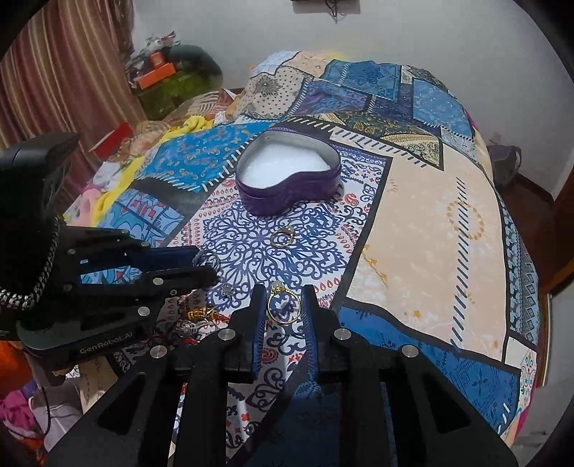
Locate the bedspread with one point. Answer "skip" if you can't see it.

(430, 234)

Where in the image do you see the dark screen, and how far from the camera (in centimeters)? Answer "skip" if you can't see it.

skip

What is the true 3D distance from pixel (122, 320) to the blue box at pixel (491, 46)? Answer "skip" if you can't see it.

skip

